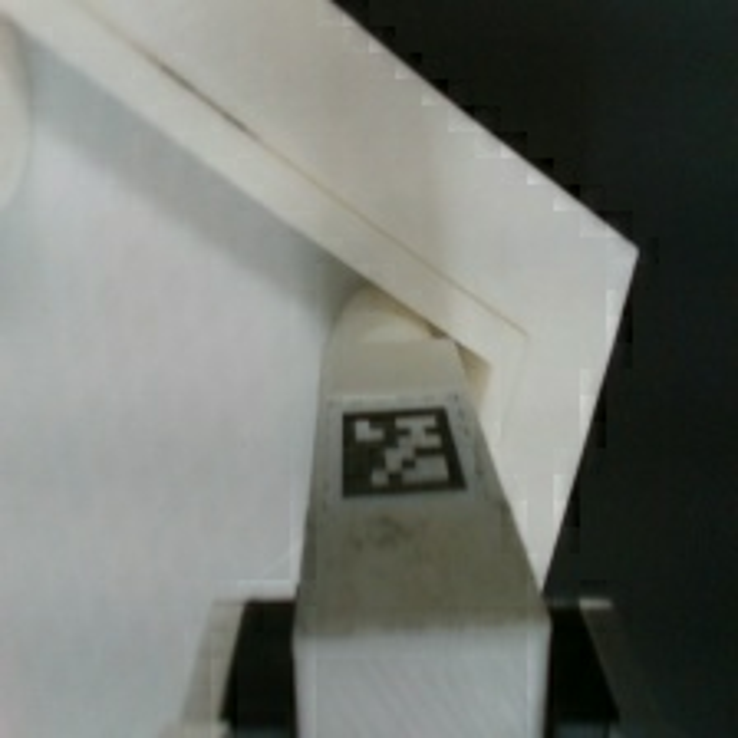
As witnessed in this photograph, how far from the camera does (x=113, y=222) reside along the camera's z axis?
139 millimetres

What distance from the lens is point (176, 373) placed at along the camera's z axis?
147mm

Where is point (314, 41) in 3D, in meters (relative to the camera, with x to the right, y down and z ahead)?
(-0.013, -0.038, 0.109)

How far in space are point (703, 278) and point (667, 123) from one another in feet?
0.097

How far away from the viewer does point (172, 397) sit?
0.148 metres

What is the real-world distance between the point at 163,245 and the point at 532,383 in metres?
0.099

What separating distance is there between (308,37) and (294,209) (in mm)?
20

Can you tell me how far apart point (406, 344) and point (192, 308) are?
6.4 centimetres

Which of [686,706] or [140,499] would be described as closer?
[140,499]

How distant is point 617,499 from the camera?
164 millimetres

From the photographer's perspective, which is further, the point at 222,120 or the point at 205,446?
the point at 205,446

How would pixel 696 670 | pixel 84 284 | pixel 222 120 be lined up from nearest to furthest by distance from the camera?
pixel 222 120 < pixel 84 284 < pixel 696 670

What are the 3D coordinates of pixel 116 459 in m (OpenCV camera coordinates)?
(-0.073, 0.015, 0.149)

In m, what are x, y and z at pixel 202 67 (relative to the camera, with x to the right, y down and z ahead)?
(-0.036, -0.035, 0.109)

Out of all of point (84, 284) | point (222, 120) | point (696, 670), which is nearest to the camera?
point (222, 120)

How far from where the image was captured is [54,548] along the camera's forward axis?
0.152 m

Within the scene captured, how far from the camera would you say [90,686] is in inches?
6.29

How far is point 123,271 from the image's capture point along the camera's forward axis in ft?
0.463

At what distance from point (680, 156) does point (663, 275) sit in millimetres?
19

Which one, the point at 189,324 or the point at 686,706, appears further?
the point at 686,706

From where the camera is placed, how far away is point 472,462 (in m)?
0.078

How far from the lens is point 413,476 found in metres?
0.077
